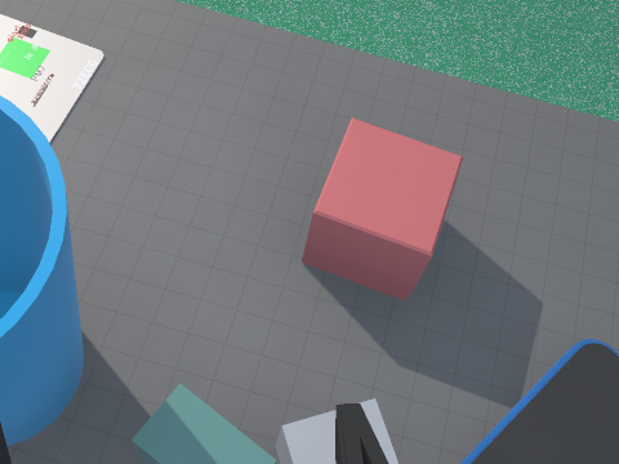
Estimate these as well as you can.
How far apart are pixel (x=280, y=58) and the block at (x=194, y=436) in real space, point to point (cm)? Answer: 16.6
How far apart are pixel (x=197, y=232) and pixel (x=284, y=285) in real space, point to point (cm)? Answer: 3.7
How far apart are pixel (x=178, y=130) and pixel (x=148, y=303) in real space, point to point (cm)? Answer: 7.2
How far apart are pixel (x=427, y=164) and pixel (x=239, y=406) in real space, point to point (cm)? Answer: 10.1
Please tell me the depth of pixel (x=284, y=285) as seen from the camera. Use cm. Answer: 27.8
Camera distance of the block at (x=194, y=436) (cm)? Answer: 22.1
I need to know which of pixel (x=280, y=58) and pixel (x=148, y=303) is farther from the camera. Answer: pixel (x=280, y=58)
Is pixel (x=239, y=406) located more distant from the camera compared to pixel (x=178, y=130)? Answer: No
